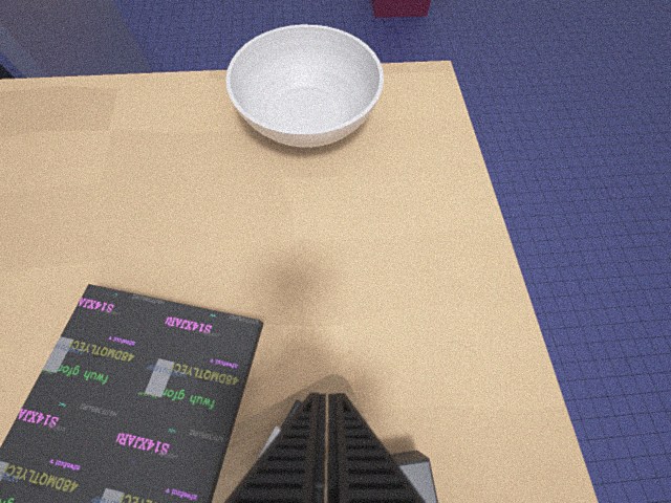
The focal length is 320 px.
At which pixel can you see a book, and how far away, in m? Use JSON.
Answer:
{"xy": [131, 405], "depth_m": 0.182}

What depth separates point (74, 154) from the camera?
26.7 centimetres

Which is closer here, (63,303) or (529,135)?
(63,303)

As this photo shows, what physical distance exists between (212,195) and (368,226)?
4.96 inches

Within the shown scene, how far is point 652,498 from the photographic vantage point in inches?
36.50

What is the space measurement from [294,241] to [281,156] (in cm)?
8.1

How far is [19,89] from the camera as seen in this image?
29.6 cm

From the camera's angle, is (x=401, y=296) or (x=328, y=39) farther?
(x=328, y=39)

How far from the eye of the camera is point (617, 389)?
104.3cm

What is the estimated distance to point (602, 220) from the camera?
51.09 inches

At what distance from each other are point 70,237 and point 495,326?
311mm

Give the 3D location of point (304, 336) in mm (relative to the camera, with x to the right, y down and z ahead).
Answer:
(-20, 56, 210)

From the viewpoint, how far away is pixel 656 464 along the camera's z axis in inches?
37.82

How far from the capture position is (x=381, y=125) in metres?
0.28

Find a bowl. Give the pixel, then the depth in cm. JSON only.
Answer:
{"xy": [305, 84], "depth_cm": 29.7}

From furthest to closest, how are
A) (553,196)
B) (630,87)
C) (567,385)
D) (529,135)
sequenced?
(630,87)
(529,135)
(553,196)
(567,385)

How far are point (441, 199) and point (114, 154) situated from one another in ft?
0.90

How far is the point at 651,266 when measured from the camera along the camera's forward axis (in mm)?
1220

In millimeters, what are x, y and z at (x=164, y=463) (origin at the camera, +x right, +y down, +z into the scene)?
(-92, 114, 171)
